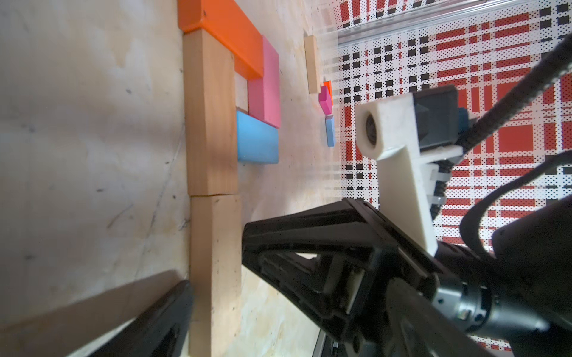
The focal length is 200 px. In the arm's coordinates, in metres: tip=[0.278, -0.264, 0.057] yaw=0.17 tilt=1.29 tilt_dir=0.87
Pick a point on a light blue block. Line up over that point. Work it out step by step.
Light blue block: at (257, 135)
Going straight down, the gripper lands at: (229, 282)
Error right in the picture ~ 0.017 m
Error up in the picture ~ 0.083 m
Picture right, in the arm's axes = (cos(yaw), sin(yaw)) = (cos(0.17), sin(0.17)) = (0.986, 0.169)
Picture up, in the arm's axes = (-sin(yaw), cos(yaw)) = (-0.169, 0.986)
Move = error right * picture right + error up * picture up = 0.017 * (0.986, 0.169) + 0.083 * (-0.169, 0.986) = (0.003, 0.085) m
Goal = tip + move = (0.278, -0.264) + (0.003, 0.085) = (0.281, -0.179) m
Distance to move = sqrt(0.003**2 + 0.085**2) = 0.085 m
Lined up to begin with (within 0.02 m)? 0.085 >= 0.02, so no
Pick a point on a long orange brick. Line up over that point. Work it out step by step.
Long orange brick: at (219, 16)
Going straight down, the gripper lands at: (229, 282)
Error right in the picture ~ -0.029 m
Error up in the picture ~ 0.126 m
Picture right, in the arm's axes = (cos(yaw), sin(yaw)) = (cos(0.17), sin(0.17)) = (0.986, 0.169)
Picture up, in the arm's axes = (-sin(yaw), cos(yaw)) = (-0.169, 0.986)
Move = error right * picture right + error up * picture up = -0.029 * (0.986, 0.169) + 0.126 * (-0.169, 0.986) = (-0.050, 0.119) m
Goal = tip + move = (0.278, -0.264) + (-0.050, 0.119) = (0.228, -0.145) m
Distance to move = sqrt((-0.050)**2 + 0.119**2) = 0.129 m
Lined up to begin with (within 0.02 m)? 0.129 >= 0.02, so no
